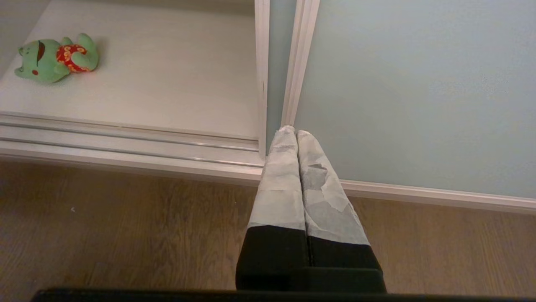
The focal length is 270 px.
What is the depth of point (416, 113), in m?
0.375
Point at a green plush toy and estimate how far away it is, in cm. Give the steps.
Position in the image: (52, 59)
Endpoints: (52, 40), (59, 79)
Apparent size = √((59 - 52)² + (79 - 40)²) = 40 px
Actual size ≈ 10.5 cm
Depth = focal length · actual size / apparent size = 270 · 10.5 / 40 = 70.9 cm
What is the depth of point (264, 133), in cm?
54.1
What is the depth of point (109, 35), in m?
0.810
